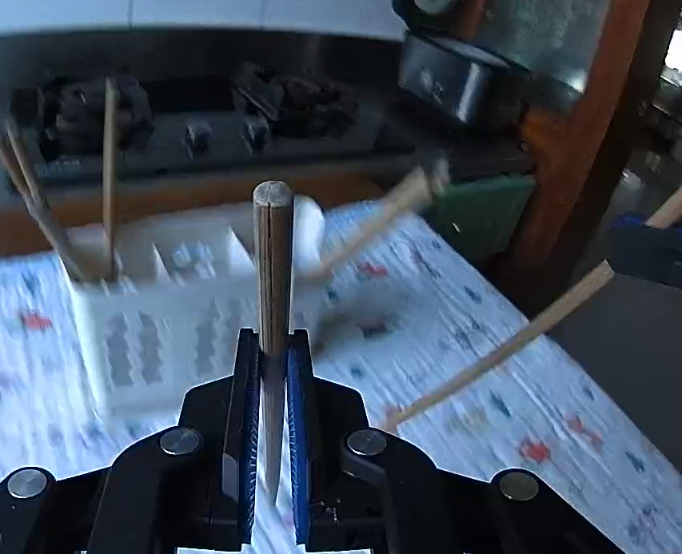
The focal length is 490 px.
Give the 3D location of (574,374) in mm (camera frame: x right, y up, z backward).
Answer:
(266, -115, -510)

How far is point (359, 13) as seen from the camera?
1209 mm

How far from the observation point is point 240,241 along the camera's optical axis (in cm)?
37.5

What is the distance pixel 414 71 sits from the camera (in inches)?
42.24

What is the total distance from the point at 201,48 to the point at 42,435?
3.162 feet

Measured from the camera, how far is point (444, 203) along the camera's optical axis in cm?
96.6

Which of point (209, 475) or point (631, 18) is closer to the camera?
point (209, 475)

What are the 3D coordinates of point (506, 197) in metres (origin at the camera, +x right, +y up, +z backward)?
(0.387, 0.174, -1.090)

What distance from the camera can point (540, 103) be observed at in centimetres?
113.8

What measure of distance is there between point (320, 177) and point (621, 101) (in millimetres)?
752

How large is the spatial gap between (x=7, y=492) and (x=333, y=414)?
2.42 inches

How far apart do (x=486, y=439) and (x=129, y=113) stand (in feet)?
2.44

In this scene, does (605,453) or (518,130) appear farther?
(518,130)

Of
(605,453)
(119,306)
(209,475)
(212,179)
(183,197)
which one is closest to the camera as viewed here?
(209,475)

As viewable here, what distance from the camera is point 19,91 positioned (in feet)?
2.63

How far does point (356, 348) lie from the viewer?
1.575 feet

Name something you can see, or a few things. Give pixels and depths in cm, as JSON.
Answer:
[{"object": "white slotted plastic caddy", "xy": [141, 334], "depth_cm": 30.2}, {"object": "slim wooden-handled utensil", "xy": [273, 263], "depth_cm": 10.1}]

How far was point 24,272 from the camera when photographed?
43.7 centimetres
